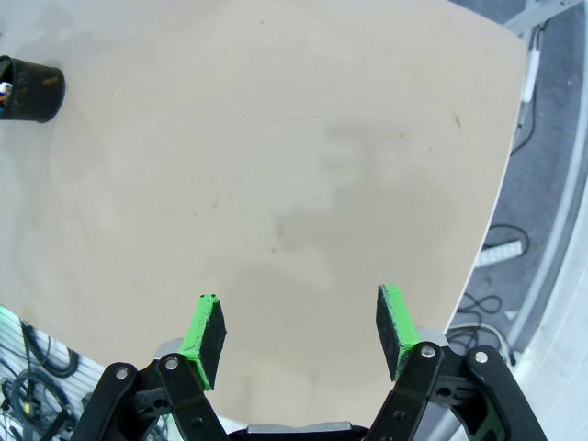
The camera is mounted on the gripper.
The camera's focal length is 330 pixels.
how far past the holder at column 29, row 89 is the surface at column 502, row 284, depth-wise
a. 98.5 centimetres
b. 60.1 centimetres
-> a
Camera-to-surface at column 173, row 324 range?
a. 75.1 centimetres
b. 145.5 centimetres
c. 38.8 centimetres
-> c
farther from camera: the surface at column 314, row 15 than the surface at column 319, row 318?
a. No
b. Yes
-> a
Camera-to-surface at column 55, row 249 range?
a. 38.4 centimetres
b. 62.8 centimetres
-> a
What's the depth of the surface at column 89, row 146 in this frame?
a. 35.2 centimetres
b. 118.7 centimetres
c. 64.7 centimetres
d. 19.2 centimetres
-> a
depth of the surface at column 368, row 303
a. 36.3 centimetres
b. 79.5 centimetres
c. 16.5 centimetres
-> a
